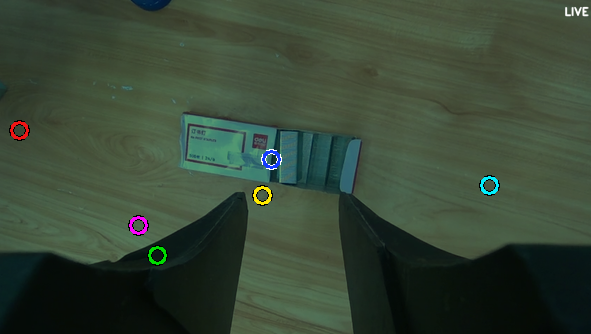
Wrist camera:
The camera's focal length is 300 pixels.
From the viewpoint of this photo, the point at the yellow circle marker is 8.8 inches away.
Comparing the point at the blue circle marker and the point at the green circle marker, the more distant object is the point at the blue circle marker.
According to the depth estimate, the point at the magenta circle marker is 9.4 inches from the camera.
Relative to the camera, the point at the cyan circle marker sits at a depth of 8.0 inches.
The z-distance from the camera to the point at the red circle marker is 9.4 inches.
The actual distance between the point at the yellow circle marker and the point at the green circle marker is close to 5.8 inches.
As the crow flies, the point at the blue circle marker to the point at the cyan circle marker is 5.8 inches.
